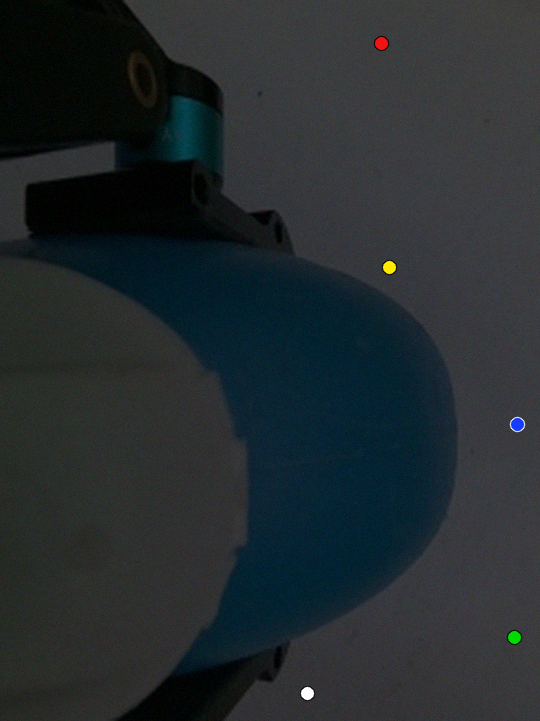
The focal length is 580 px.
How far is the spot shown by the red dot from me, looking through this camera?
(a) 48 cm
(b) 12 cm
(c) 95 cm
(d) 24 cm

(d) 24 cm

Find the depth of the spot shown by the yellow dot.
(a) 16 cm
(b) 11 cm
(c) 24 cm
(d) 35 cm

(c) 24 cm

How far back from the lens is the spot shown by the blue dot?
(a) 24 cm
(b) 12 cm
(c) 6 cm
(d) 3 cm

(a) 24 cm

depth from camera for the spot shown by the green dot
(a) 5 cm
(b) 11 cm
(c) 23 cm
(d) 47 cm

(c) 23 cm

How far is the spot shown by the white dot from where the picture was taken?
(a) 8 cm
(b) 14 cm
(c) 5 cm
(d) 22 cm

(d) 22 cm

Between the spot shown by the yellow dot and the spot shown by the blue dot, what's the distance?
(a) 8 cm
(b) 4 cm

(a) 8 cm

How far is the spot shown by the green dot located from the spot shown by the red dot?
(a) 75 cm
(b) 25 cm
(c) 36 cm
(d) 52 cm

(b) 25 cm

